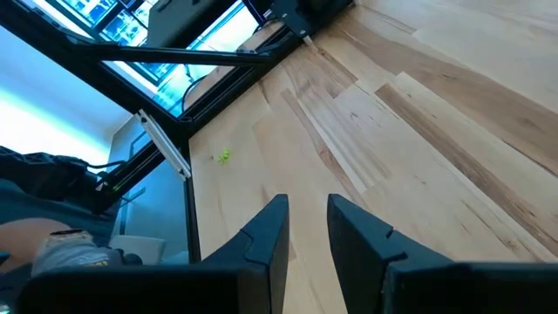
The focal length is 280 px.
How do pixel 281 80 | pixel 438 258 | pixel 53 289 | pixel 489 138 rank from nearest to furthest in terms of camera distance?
pixel 53 289
pixel 438 258
pixel 489 138
pixel 281 80

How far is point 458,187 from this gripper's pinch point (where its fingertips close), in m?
0.20

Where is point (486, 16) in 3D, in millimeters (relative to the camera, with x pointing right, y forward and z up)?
(239, 330, 166)

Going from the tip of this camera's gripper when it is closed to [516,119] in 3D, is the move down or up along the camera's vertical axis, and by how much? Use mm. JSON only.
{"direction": "up", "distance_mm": 52}

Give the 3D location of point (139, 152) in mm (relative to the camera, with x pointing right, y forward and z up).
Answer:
(-321, 625, 10)

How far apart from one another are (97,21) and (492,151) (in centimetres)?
372.0

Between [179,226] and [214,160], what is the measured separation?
0.400ft

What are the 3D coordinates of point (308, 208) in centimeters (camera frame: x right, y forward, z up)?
(2.8, 33.2, -6.1)

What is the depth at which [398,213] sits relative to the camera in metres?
0.27

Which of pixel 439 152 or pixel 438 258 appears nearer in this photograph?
pixel 438 258

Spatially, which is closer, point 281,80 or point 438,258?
point 438,258

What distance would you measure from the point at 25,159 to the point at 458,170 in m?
0.70

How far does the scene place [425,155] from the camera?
11.25 inches

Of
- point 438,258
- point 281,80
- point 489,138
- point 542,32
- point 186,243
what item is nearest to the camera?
point 438,258

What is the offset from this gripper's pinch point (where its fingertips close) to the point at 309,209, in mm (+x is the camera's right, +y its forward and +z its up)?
(19, 221, -43)

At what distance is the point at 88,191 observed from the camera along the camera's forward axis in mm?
598

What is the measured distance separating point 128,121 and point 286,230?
13.056ft

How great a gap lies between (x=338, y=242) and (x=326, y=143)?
286mm

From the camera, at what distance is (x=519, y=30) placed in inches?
11.72

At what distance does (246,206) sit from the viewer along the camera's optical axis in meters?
0.39

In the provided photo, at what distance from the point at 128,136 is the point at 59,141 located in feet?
2.15

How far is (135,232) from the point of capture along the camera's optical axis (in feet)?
6.88

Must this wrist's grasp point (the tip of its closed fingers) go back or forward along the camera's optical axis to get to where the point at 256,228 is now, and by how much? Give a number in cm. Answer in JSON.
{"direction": "back", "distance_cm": 3.4}

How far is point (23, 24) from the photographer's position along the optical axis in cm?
38.4

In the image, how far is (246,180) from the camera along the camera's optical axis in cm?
42.0

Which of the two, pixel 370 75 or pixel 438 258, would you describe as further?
pixel 370 75

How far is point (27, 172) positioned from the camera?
528 mm
